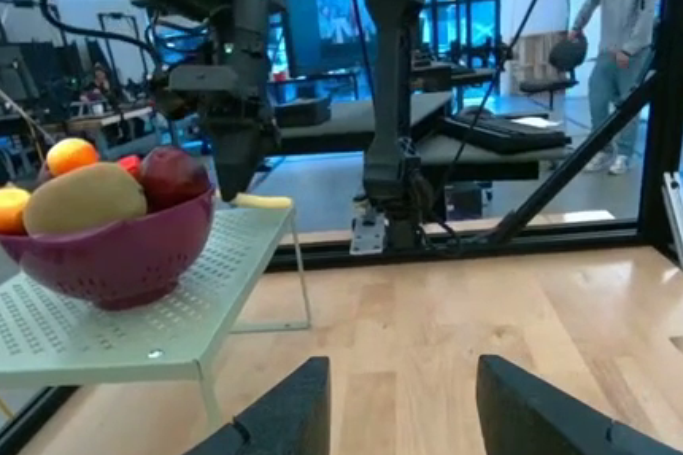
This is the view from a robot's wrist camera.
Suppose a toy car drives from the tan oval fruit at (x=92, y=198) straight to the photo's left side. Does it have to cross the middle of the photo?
no

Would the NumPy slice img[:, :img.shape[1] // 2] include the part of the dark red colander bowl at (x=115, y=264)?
yes

